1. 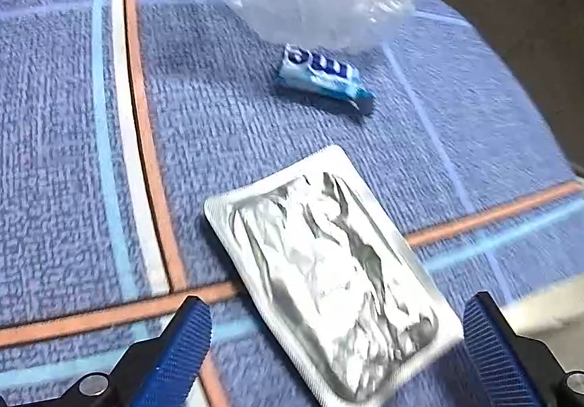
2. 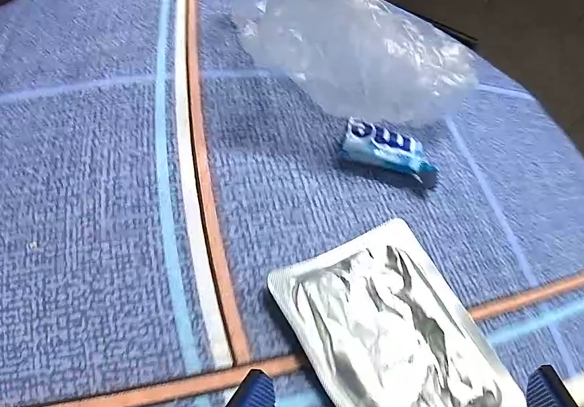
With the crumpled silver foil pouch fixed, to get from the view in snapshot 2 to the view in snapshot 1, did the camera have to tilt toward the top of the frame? no
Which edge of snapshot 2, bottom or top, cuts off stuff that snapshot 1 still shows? bottom
